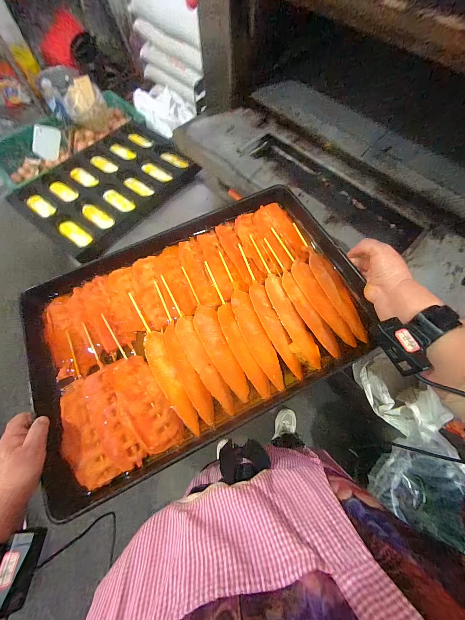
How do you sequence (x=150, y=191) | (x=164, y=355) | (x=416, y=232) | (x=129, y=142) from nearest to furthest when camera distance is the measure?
(x=164, y=355), (x=416, y=232), (x=150, y=191), (x=129, y=142)

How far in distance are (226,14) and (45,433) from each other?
3.508ft

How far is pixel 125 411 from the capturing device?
0.391 metres

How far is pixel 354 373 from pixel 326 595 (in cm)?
114.6

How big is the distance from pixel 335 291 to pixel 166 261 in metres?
0.357

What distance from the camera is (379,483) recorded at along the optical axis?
0.907 meters

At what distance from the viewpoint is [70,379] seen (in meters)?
0.428

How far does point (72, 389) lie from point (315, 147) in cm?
85.3

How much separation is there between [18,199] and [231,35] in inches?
36.07

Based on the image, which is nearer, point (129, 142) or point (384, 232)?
point (384, 232)

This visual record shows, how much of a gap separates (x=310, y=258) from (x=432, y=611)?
45.2cm

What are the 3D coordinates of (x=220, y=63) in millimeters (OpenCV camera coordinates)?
(-36, -765, 738)

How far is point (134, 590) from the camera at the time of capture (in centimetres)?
20.9

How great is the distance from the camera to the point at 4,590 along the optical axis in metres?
0.253

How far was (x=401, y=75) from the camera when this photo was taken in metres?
0.641

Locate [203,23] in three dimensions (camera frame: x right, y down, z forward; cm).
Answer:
(-8.3, -82.9, 68.8)

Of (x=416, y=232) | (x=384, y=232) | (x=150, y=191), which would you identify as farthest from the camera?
(x=150, y=191)

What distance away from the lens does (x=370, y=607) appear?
153 mm

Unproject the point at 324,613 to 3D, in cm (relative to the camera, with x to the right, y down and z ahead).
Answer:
(6.0, 19.8, 15.3)

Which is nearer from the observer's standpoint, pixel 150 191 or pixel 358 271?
pixel 358 271

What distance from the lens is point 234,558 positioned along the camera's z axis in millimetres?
200

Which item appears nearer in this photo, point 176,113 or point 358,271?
point 358,271

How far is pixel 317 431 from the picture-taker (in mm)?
1249
